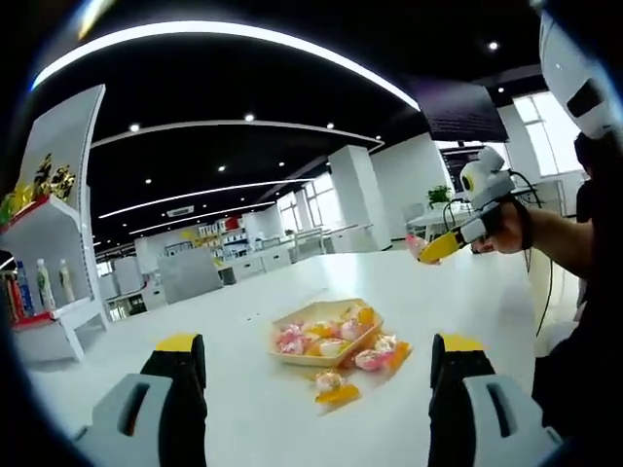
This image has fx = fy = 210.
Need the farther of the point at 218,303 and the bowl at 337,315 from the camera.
the point at 218,303

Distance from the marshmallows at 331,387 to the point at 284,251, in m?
2.586 meters

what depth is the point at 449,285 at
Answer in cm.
39.5 centimeters

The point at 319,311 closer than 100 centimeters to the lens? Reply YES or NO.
YES

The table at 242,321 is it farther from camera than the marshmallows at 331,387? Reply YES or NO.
YES

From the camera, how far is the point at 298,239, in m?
2.938 meters

